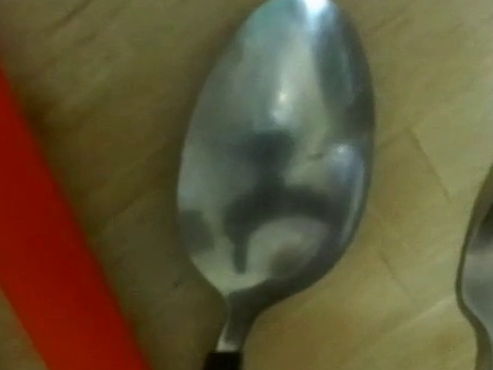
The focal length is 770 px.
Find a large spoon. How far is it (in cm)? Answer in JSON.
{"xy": [276, 169], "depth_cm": 15.6}
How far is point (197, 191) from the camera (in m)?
0.157
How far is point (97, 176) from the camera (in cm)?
16.2
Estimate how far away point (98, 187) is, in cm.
16.3
